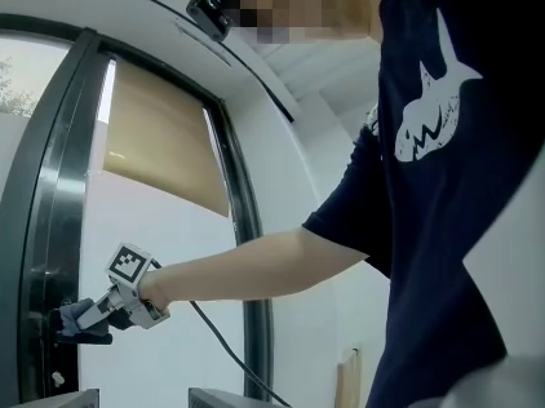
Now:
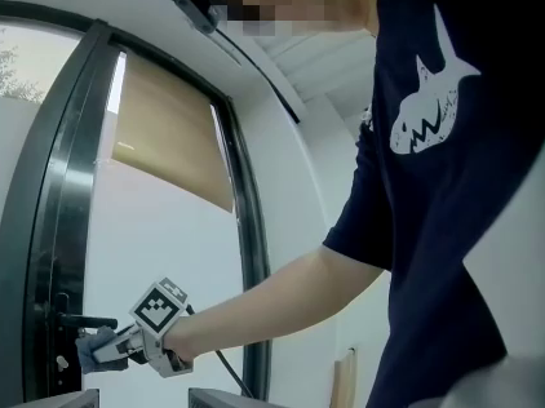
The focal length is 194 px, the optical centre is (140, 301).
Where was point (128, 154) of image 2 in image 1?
[120, 163]
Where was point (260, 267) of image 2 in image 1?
hidden
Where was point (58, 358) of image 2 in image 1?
[54, 374]
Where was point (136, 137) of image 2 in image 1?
[127, 146]
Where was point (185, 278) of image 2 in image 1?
hidden
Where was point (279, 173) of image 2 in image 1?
[274, 174]
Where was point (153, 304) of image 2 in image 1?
moved
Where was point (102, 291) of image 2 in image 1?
hidden
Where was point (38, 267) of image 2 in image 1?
[31, 277]
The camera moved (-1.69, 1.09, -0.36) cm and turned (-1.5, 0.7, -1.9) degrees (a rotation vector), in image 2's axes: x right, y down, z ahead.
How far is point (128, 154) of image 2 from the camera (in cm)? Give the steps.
Match in image 1: (120, 163)
Lens distortion: too large to triangulate
Depth by eye ≈ 51.5 cm
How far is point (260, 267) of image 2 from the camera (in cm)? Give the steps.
Match in image 1: hidden, so can't triangulate
Depth by eye ≈ 73.5 cm
